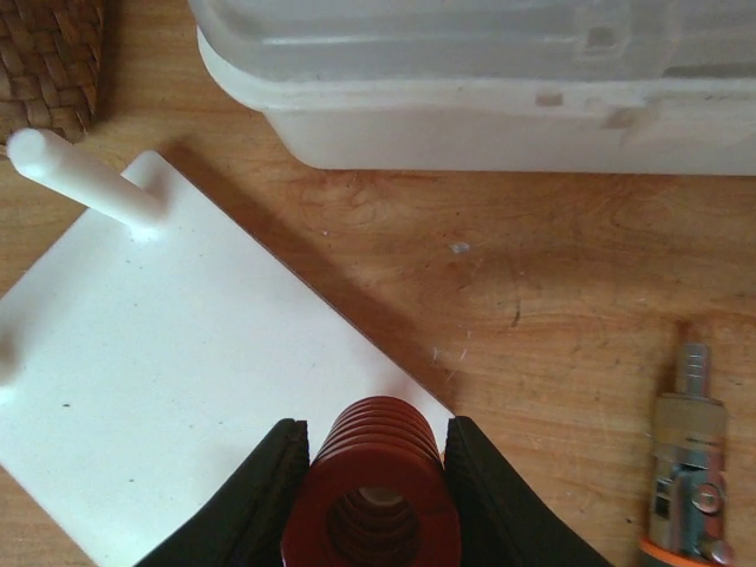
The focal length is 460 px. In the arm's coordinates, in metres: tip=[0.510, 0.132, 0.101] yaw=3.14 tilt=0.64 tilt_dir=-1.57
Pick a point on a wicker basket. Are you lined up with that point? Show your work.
Wicker basket: at (51, 38)
Where the gripper would land if lowered straight down: (378, 439)
Offset right in the picture ≈ -0.113 m
Offset up in the picture ≈ 0.127 m
Picture right, in the arm's axes = (cos(yaw), sin(yaw)) = (cos(3.14), sin(3.14)) = (-1.000, 0.002)
Picture up, in the arm's axes = (-sin(yaw), cos(yaw)) = (-0.002, -1.000)
Move = offset right * picture right + offset up * picture up = -0.113 * (-1.000, 0.002) + 0.127 * (-0.002, -1.000) = (0.113, -0.127) m
Goal = tip + move = (0.510, 0.132) + (0.113, -0.127) = (0.623, 0.005) m
Distance to move = sqrt(0.113^2 + (-0.127)^2) = 0.170 m
Lined up (within 0.02 m)? 0.170 >= 0.02, so no
